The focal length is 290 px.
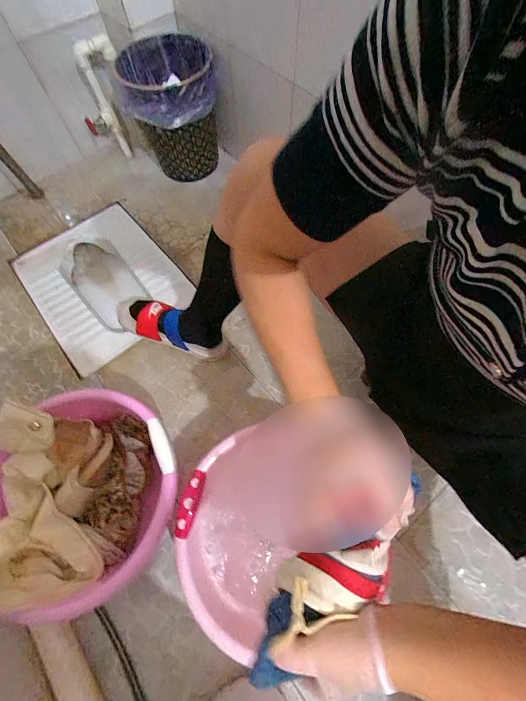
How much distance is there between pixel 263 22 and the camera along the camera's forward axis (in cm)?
62.4

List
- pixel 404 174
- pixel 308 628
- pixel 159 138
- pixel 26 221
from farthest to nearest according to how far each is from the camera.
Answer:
1. pixel 26 221
2. pixel 159 138
3. pixel 308 628
4. pixel 404 174

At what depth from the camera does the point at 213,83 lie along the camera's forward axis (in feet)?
2.430

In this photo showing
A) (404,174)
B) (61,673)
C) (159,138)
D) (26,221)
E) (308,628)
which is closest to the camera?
(404,174)

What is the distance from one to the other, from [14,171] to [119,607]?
1171 mm

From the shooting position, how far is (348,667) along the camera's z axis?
23.1cm

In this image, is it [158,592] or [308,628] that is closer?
[308,628]

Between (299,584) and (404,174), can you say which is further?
(299,584)

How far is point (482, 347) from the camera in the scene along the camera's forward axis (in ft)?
0.779

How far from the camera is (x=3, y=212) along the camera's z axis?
35.35 inches

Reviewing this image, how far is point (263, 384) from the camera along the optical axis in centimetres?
71.0

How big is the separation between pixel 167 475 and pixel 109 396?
0.619 feet

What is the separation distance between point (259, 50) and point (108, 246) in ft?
2.255

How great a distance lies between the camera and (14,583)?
44.8cm

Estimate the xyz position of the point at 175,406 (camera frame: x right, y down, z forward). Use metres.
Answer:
(-0.208, 0.133, 0.699)

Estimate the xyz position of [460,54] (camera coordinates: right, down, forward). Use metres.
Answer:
(0.094, -0.141, 0.141)

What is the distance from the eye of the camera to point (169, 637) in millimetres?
534

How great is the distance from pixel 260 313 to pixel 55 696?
674 millimetres

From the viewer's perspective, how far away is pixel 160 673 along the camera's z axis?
512 mm

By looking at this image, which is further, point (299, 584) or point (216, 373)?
point (216, 373)

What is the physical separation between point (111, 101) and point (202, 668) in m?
1.335

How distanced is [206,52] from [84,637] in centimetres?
141.8

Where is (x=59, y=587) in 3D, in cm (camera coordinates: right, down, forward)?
(-32.2, 37.5, 46.6)
